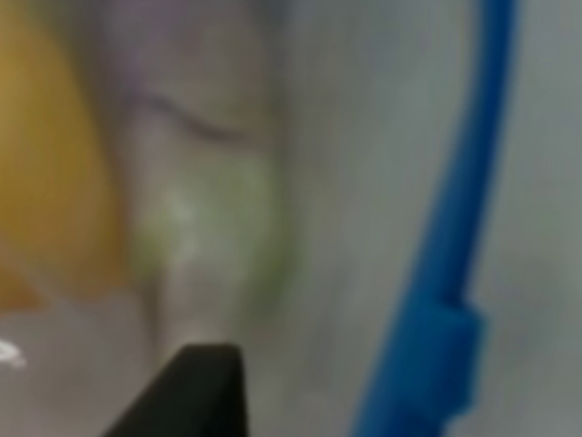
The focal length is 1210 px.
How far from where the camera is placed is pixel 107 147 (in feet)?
0.736

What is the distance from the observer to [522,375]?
216mm

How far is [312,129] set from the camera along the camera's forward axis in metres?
0.227

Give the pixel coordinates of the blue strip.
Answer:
(462, 187)

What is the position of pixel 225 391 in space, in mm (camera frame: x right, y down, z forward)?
(-6, 16, 113)

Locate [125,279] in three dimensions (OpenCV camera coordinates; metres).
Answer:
(-0.030, 0.011, 0.230)

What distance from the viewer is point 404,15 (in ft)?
0.744

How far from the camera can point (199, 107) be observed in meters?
0.222

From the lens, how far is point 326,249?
22.8 centimetres

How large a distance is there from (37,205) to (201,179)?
2.9 cm

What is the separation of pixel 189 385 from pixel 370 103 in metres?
0.124

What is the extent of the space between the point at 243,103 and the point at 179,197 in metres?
0.021

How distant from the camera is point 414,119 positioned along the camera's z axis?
8.91 inches

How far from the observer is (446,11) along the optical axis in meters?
0.225
